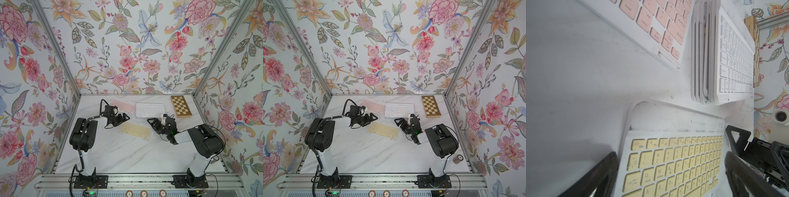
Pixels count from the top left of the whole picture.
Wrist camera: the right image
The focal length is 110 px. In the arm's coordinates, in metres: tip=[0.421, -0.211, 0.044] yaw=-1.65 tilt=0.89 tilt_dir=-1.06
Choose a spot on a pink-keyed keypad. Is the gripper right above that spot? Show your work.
Pink-keyed keypad: pixel (661, 21)
Where the gripper would land: (650, 146)
Gap right in the picture ~ 0.016 m
Gap up in the picture ~ 0.130 m
Picture right, in the arm's axes = (cos(yaw), sin(yaw)) = (cos(-1.65), sin(-1.65)) = (-0.079, -0.997)
Picture up, in the arm's axes = (-sin(yaw), cos(yaw)) = (0.997, -0.079)
Move = gap right * picture right + gap up * picture up = 0.016 * (-0.079, -0.997) + 0.130 * (0.997, -0.079) = (0.128, -0.026) m
Target = tip + move = (0.421, -0.211) + (0.128, -0.026) = (0.549, -0.237) m
Distance to move = sqrt(0.128**2 + (-0.026)**2) = 0.131 m
Lined up (within 0.02 m)? 0.131 >= 0.02, so no
